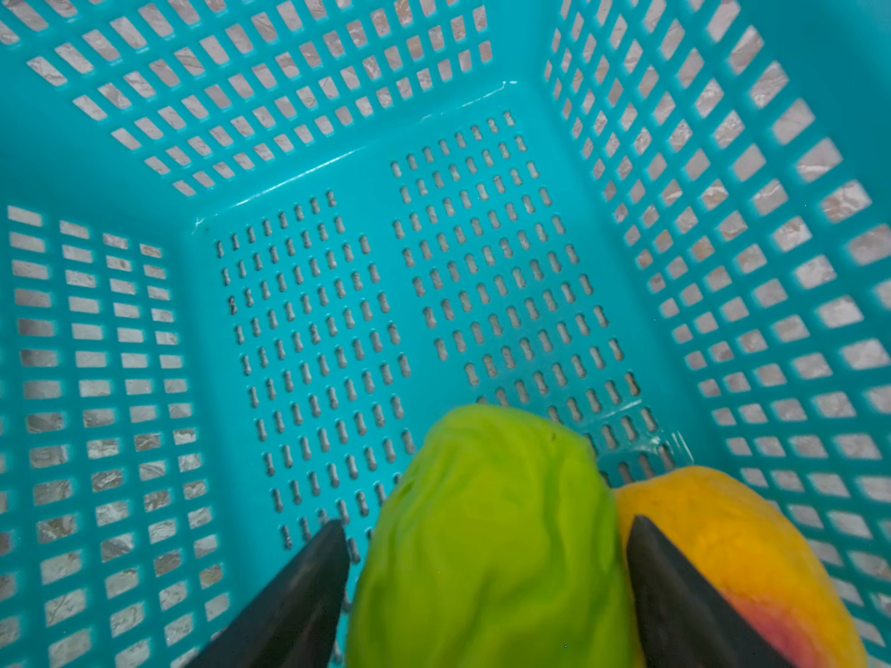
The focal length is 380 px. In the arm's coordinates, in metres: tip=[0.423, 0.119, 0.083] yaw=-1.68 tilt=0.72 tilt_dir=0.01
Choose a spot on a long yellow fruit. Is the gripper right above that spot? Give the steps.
Long yellow fruit: pixel (746, 548)
Spot straight below the gripper: (483, 542)
Gap right in the image ≈ 0.064 m
Gap up in the image ≈ 0.000 m
Image right, in the arm's axes = (cos(yaw), sin(yaw)) = (cos(-1.68), sin(-1.68)) = (-0.109, -0.994)
Image up, in the arm's axes = (-sin(yaw), cos(yaw)) = (0.994, -0.109)
Move = gap right × image right + gap up × image up = 0.064 × (-0.109, -0.994) + 0.000 × (0.994, -0.109) = (-0.007, -0.064) m
Target = tip + move = (0.423, 0.119) + (-0.007, -0.064) = (0.416, 0.055) m
Length of the move = √((-0.007)² + (-0.064)²) = 0.064 m
Lined up (within 0.02 m)? 0.064 ≥ 0.02, so no
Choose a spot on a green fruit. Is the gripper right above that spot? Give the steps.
Green fruit: pixel (494, 580)
Spot straight below the gripper: (483, 542)
Gap right in the image ≈ 0.004 m
Gap up in the image ≈ -0.002 m
Image right, in the arm's axes = (cos(yaw), sin(yaw)) = (cos(-1.68), sin(-1.68)) = (-0.109, -0.994)
Image up, in the arm's axes = (-sin(yaw), cos(yaw)) = (0.994, -0.109)
Move = gap right × image right + gap up × image up = 0.004 × (-0.109, -0.994) + (-0.002) × (0.994, -0.109) = (-0.002, -0.004) m
Target = tip + move = (0.423, 0.119) + (-0.002, -0.004) = (0.421, 0.115) m
Length of the move = √((-0.002)² + (-0.004)²) = 0.004 m
Lined up (within 0.02 m)? 0.004 < 0.02, so yes
